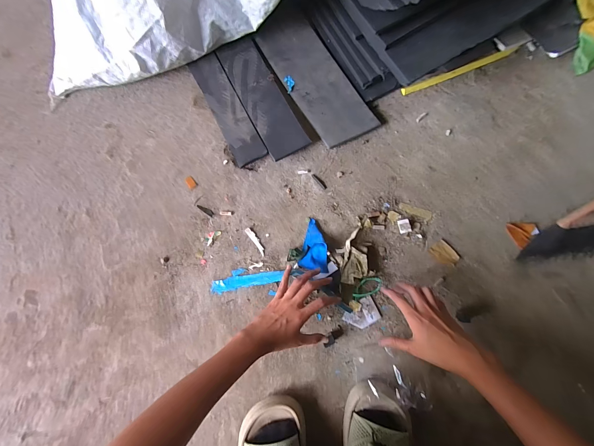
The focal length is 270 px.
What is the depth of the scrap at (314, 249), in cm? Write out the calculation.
Edges: (314, 218), (300, 267)
Actual size ≈ 9.3 cm
Size in the image = √((314 - 300)² + (267 - 218)²) = 51 px
Depth = focal length × actual size / size in the image = 270 × 9.3 / 51 = 49.2 cm
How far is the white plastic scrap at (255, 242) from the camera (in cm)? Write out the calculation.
Edges: (245, 228), (264, 255)
Actual size ≈ 6.3 cm
Size in the image = √((264 - 245)² + (255 - 228)²) = 33 px
Depth = focal length × actual size / size in the image = 270 × 6.3 / 33 = 51.5 cm
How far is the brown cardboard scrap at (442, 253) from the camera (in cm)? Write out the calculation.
Edges: (434, 242), (455, 264)
Actual size ≈ 5.5 cm
Size in the image = √((455 - 434)² + (264 - 242)²) = 30 px
Depth = focal length × actual size / size in the image = 270 × 5.5 / 30 = 49.5 cm
